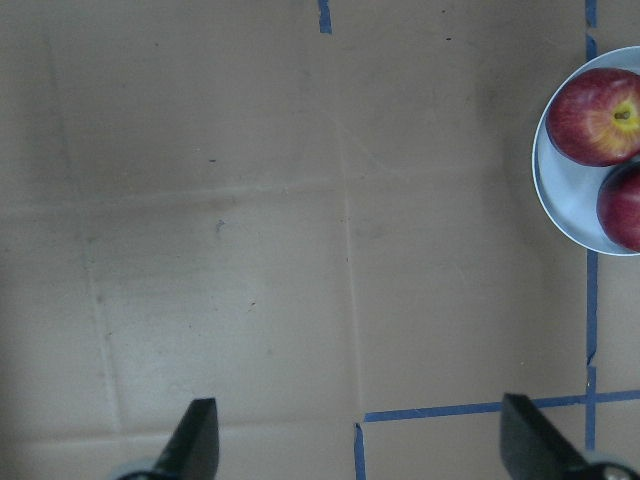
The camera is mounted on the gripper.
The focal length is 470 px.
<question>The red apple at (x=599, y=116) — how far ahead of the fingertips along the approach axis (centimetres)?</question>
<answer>~21.3 centimetres</answer>
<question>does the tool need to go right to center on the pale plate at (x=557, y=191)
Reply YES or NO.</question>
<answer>YES</answer>
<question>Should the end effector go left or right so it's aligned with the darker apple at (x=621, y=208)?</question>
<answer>right</answer>
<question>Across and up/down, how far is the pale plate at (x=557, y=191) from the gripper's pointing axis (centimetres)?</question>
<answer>20.6 centimetres right, then 7.2 centimetres up</answer>
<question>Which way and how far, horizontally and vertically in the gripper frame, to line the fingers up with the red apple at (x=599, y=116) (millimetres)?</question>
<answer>201 millimetres right, then 130 millimetres up</answer>
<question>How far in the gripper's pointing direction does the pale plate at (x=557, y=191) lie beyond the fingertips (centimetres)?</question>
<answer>~28.1 centimetres</answer>
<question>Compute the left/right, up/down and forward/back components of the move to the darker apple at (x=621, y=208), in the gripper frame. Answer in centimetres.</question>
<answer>24.1 centimetres right, then 5.8 centimetres up, then 24.2 centimetres forward</answer>
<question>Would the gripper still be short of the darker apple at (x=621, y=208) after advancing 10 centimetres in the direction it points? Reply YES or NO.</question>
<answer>YES</answer>
